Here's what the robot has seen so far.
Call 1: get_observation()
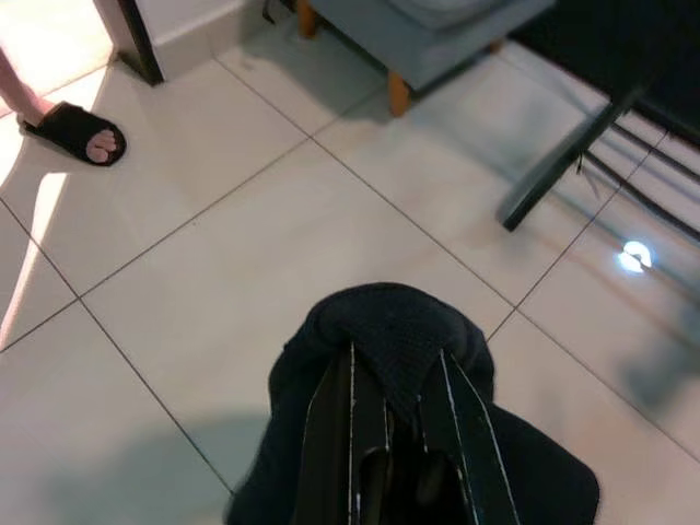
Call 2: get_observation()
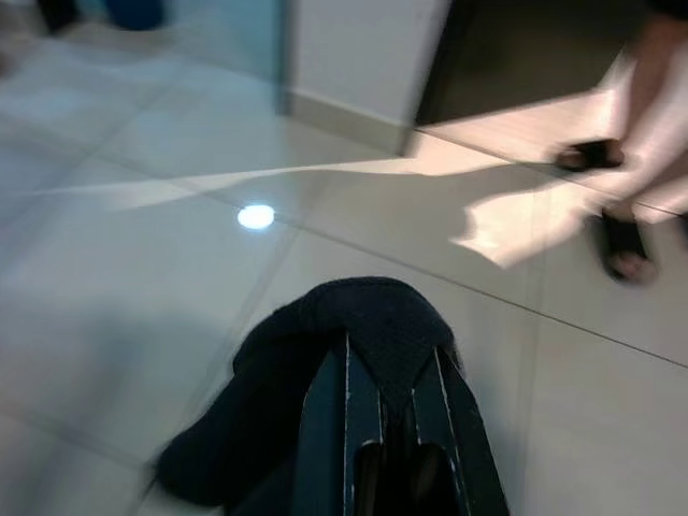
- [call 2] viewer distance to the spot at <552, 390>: 867mm
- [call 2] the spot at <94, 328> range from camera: 831mm
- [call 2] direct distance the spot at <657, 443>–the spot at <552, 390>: 218mm
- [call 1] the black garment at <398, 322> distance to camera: 90mm
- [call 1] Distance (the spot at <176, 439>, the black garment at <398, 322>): 752mm
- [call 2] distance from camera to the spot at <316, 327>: 99mm
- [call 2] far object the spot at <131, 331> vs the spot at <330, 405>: the spot at <131, 331>
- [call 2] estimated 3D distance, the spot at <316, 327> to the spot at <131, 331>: 848mm
